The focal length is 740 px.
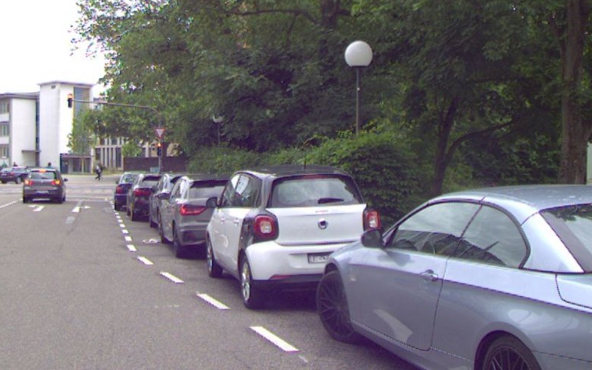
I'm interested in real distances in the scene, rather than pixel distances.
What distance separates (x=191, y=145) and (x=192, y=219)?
68.1 ft

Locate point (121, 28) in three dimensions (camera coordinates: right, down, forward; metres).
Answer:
(-8.48, -7.31, 35.11)

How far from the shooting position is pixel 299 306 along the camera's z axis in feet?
27.0

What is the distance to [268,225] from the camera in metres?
8.22

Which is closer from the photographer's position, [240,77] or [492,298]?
[492,298]

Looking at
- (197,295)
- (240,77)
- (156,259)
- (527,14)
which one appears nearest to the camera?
(197,295)

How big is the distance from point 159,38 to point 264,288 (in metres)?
24.7

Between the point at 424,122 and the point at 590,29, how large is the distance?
405 centimetres

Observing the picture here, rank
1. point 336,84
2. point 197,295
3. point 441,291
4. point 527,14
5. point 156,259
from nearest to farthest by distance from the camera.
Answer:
point 441,291 < point 197,295 < point 156,259 < point 527,14 < point 336,84

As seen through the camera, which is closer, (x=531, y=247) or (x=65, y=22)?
(x=531, y=247)

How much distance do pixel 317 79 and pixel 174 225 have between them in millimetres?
10577

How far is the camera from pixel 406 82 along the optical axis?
1834cm

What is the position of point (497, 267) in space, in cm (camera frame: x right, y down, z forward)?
(112, 45, 449)

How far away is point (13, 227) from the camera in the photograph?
16965 mm

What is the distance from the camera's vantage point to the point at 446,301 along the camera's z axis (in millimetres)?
4917

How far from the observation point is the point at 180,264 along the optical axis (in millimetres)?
11610

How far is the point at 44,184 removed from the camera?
30898 mm

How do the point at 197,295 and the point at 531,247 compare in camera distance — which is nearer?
the point at 531,247

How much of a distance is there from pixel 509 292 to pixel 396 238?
177 centimetres

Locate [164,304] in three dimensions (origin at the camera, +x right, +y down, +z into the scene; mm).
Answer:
(-1482, 1285, 8160)

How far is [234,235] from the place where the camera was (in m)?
8.80

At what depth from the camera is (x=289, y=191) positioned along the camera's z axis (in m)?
8.21

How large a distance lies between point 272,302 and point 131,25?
81.3 ft
